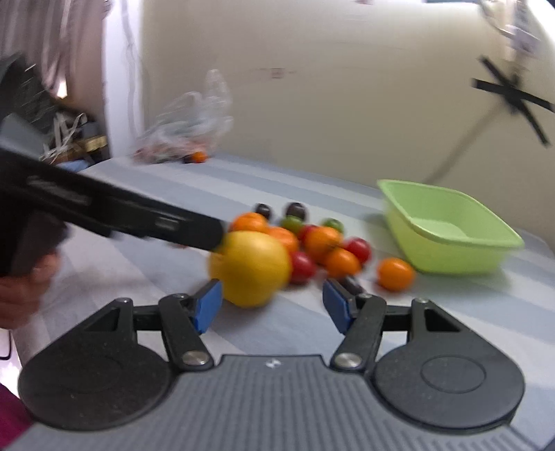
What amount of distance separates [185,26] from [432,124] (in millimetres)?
678

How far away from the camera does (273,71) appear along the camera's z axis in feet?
1.62

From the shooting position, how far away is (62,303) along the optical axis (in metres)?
0.18

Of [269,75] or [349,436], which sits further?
[269,75]

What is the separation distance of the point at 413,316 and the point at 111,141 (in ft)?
3.08

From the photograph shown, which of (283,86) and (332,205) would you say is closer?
(332,205)

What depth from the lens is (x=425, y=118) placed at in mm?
378

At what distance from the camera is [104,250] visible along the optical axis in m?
0.26

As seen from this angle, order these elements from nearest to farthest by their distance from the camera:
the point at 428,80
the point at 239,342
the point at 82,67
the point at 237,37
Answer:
1. the point at 239,342
2. the point at 428,80
3. the point at 237,37
4. the point at 82,67

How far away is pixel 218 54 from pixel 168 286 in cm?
58.6

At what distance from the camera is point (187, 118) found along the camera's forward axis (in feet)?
1.87

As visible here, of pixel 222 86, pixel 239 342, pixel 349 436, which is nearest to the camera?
pixel 349 436

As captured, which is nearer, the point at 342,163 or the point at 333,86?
the point at 333,86

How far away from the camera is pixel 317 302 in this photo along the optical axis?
0.657 ft

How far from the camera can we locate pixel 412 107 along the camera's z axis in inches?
15.02

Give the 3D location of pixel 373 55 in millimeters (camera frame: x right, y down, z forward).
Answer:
(187, -311, 376)

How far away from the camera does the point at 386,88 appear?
15.51 inches

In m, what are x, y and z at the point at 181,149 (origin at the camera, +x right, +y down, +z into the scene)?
(-0.210, -0.174, 0.558)

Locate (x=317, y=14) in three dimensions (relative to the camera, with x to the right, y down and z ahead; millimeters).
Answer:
(91, -419, 386)

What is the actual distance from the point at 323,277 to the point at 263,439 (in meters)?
0.20

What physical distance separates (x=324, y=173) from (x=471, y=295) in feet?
1.31

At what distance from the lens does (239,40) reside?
0.50 meters

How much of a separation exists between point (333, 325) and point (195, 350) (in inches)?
5.54
